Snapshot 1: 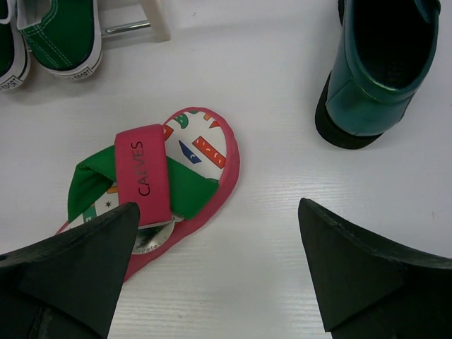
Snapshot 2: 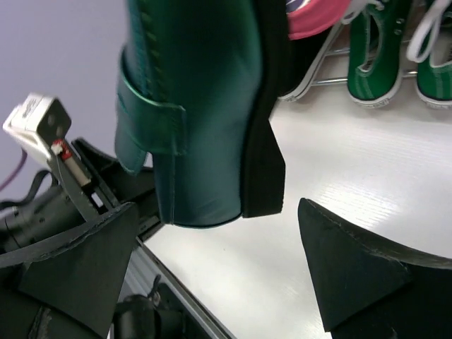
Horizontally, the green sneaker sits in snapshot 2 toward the right.
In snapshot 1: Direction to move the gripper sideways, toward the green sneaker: left.
